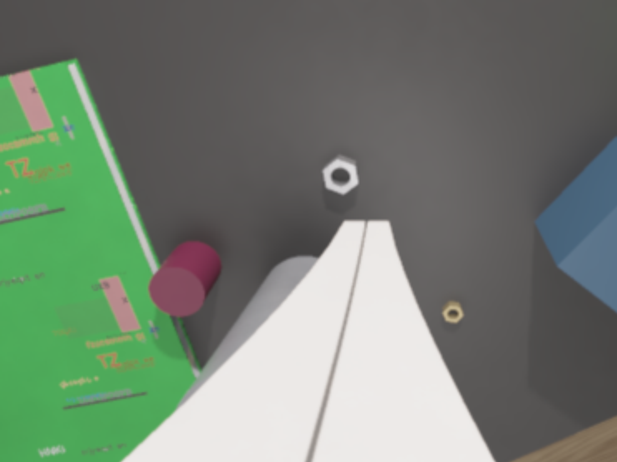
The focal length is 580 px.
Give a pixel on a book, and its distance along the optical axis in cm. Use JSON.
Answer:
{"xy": [19, 278], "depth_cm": 34.5}

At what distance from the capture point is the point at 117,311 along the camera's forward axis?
345 mm

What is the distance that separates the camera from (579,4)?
0.804 feet

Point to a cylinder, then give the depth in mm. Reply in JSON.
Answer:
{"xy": [185, 280], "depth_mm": 307}

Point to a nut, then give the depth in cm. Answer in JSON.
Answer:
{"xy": [338, 183], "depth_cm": 29.7}

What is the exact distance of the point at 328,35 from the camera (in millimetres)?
271

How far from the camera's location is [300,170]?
30.3 centimetres

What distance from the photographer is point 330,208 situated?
30.9 centimetres

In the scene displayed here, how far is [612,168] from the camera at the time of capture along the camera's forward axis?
254 millimetres

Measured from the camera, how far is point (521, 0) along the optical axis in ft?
0.817
